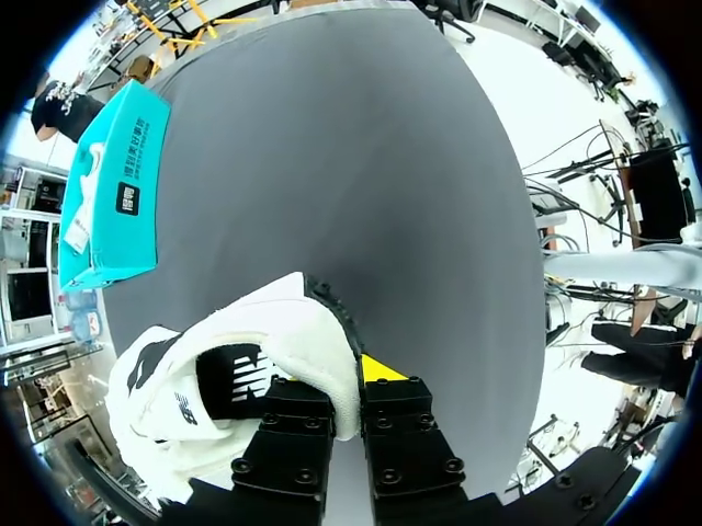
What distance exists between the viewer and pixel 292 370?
0.079m

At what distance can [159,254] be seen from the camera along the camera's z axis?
327 mm

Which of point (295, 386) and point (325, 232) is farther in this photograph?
point (325, 232)

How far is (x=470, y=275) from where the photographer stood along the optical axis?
303 millimetres

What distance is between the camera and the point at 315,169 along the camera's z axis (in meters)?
0.312

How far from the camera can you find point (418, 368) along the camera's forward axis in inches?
12.10

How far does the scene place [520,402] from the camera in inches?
11.78

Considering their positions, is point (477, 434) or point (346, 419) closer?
point (346, 419)

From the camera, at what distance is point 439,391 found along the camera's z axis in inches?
12.08

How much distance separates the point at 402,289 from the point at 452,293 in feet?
0.246

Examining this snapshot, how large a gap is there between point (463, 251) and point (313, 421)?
0.998 feet

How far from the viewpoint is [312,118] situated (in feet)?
1.024

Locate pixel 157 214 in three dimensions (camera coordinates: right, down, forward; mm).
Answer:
(-372, -106, 327)

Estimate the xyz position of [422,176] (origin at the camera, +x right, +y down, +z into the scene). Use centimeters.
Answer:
(10.7, -13.3, 30.5)

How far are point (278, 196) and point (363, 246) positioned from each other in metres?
0.143

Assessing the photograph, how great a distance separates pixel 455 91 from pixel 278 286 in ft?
1.459

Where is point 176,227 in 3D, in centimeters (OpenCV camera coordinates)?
(-30.8, -7.4, 32.4)

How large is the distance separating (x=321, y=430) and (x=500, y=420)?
17.74 inches

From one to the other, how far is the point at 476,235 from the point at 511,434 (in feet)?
1.410

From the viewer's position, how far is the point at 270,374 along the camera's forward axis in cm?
11.1
